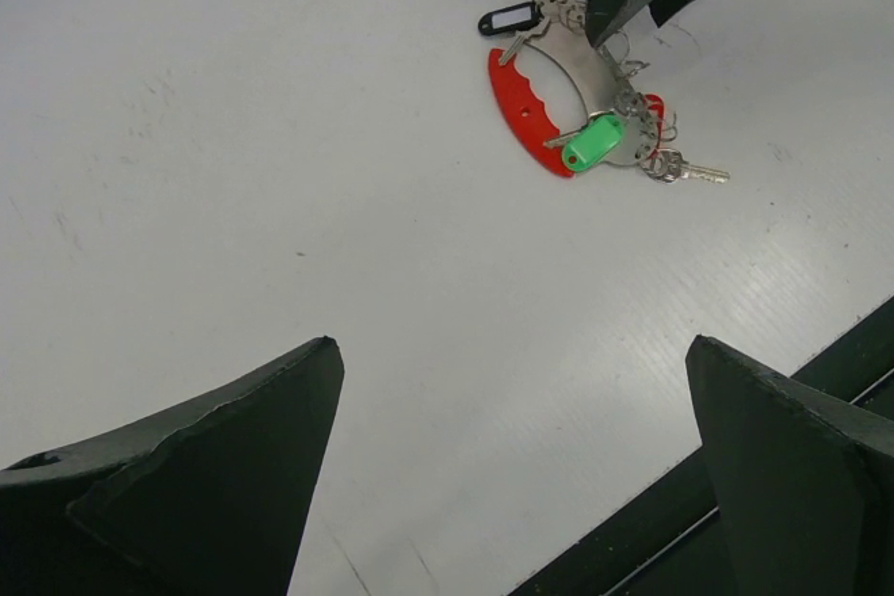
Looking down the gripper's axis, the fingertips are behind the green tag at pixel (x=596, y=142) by 246 mm.
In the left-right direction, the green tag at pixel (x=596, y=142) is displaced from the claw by 50 mm to the right.
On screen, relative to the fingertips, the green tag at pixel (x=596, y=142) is higher.
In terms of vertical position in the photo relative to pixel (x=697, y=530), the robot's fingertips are further up.
